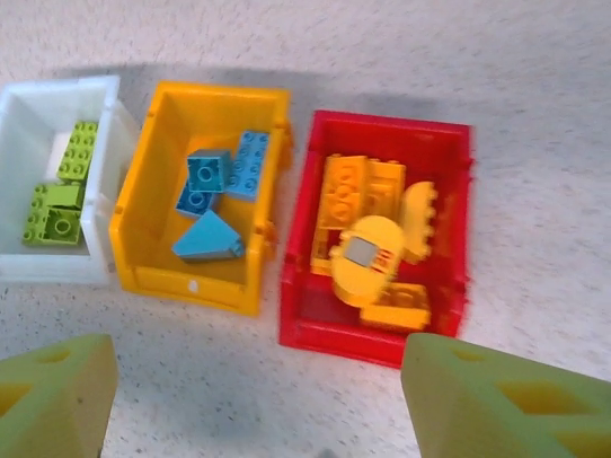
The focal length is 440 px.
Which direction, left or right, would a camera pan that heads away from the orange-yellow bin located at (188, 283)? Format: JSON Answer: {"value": "right"}
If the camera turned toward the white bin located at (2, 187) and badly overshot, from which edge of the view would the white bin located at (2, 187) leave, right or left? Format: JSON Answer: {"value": "right"}
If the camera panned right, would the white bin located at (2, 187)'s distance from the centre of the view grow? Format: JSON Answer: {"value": "yes"}
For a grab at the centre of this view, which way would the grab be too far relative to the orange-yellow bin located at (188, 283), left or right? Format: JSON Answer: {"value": "right"}
